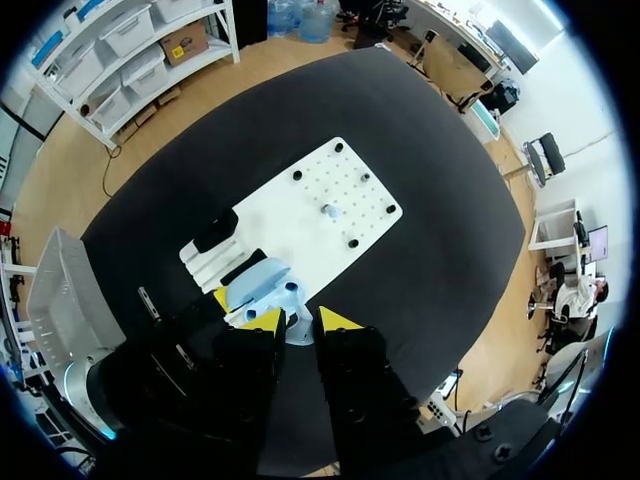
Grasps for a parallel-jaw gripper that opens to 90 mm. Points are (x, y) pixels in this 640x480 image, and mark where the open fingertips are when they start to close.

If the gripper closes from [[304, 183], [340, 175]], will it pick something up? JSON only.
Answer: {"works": false, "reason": "misses"}

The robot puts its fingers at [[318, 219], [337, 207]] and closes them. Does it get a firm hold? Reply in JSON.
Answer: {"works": true}

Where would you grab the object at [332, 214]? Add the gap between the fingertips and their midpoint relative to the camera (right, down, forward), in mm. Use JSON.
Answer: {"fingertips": [[314, 209], [343, 216]], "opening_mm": 39, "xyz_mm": [28, -27, 279]}

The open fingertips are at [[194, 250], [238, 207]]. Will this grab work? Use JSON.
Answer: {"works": true}

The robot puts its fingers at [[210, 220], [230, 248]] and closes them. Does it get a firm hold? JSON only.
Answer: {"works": true}

